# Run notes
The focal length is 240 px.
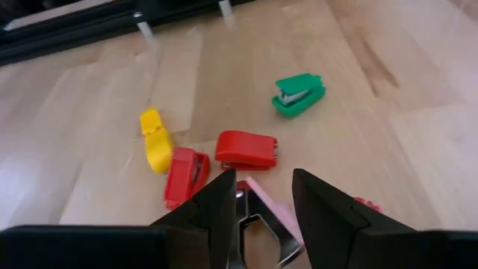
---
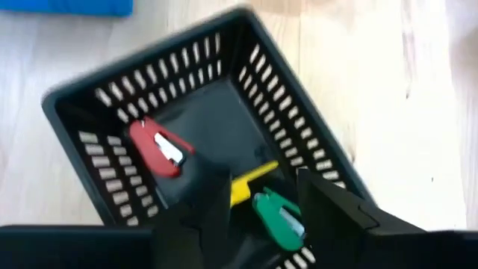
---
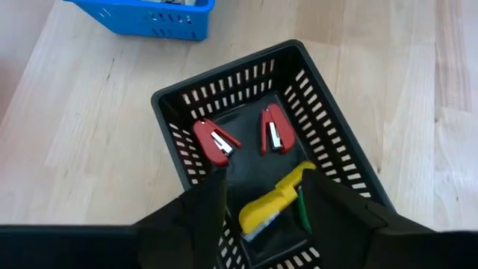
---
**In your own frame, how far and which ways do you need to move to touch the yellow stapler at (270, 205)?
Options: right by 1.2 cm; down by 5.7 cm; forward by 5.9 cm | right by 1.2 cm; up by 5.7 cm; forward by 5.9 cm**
right by 1.2 cm; down by 5.7 cm; forward by 5.9 cm

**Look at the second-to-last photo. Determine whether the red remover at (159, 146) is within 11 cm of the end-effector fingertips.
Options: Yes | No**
Yes

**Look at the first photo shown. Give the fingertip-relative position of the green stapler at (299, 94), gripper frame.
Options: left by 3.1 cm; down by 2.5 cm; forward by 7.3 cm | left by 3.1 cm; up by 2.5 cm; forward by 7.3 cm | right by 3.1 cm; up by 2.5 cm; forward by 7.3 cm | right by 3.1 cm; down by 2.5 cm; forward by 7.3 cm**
right by 3.1 cm; up by 2.5 cm; forward by 7.3 cm

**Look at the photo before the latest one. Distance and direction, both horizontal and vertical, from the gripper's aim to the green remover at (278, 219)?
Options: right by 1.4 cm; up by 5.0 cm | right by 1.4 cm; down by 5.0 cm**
right by 1.4 cm; down by 5.0 cm

